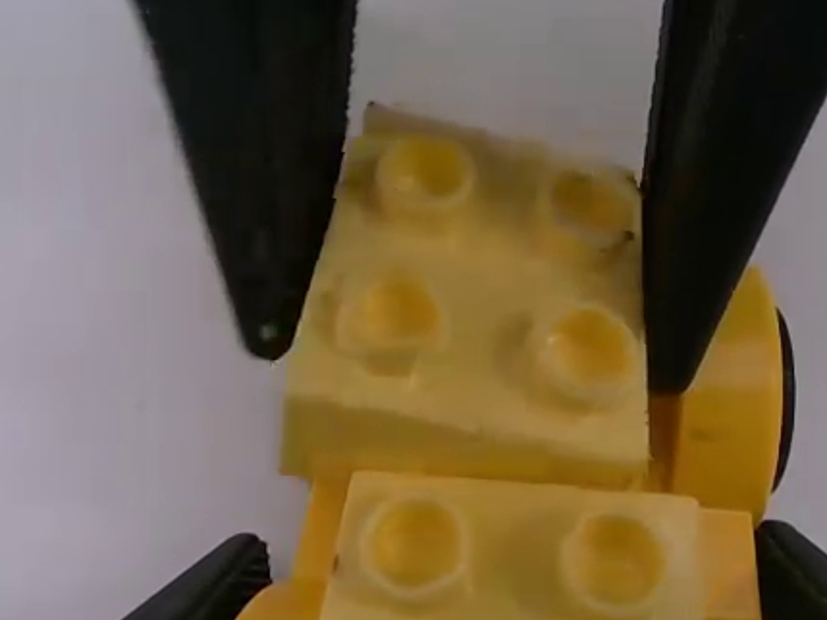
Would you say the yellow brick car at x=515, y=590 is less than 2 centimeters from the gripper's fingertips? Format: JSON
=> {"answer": false}
